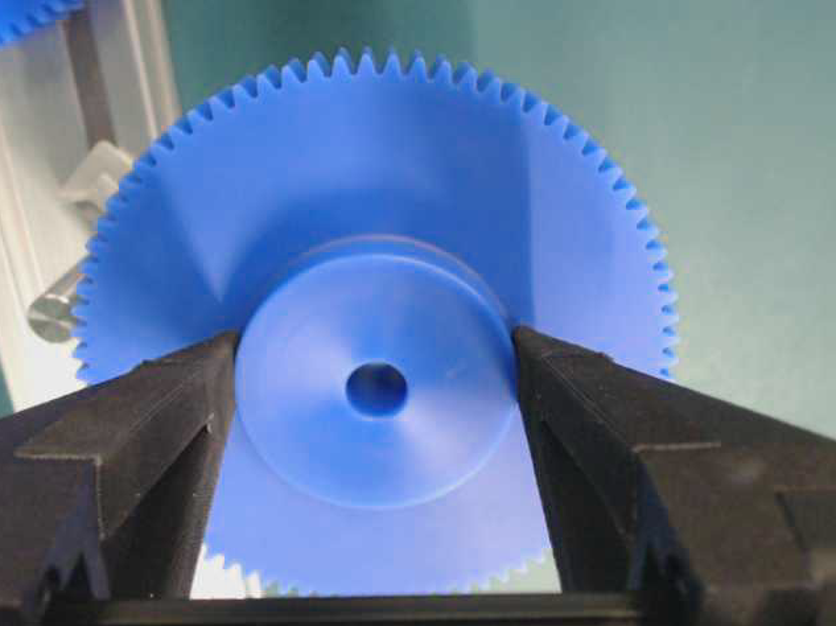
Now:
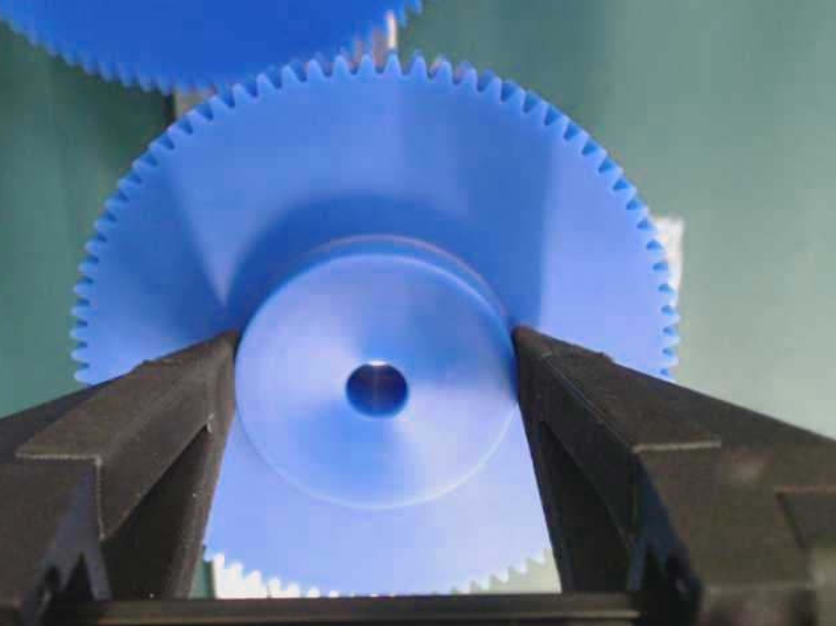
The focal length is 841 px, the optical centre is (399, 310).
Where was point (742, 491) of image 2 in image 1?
on the gripper
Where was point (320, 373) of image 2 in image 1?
moved
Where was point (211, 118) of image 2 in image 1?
moved
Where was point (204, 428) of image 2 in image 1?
on the gripper
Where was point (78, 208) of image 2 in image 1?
out of view
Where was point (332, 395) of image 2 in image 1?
moved
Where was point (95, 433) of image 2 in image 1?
on the gripper
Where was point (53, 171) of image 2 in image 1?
out of view
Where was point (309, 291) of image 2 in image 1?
moved
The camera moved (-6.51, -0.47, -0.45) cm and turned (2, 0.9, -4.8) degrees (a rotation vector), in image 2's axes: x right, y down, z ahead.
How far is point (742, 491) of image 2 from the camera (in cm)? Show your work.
Same point in image 1: it moves with the camera, so can't triangulate
Depth by eye ≈ 9.0 cm
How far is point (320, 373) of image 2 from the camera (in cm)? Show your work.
Same point in image 1: it moved, so can't triangulate
Depth by eye ≈ 14.8 cm
